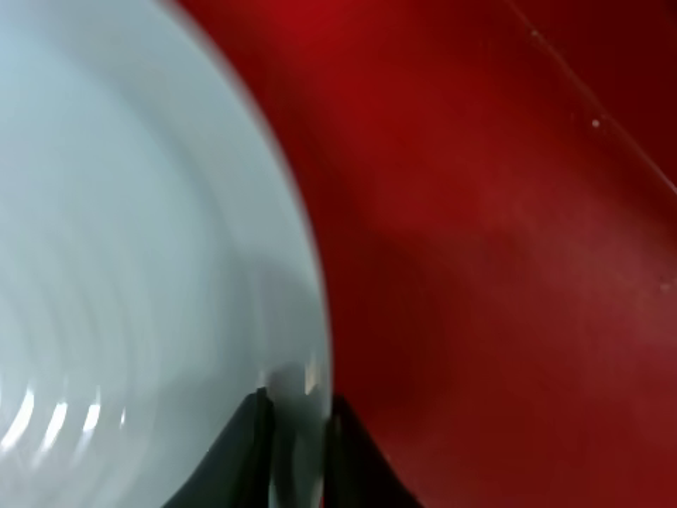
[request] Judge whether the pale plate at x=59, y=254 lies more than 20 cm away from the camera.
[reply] No
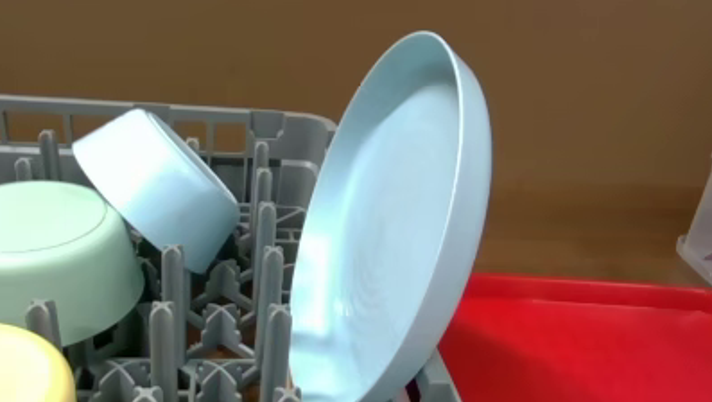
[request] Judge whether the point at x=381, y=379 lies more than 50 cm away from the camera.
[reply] No
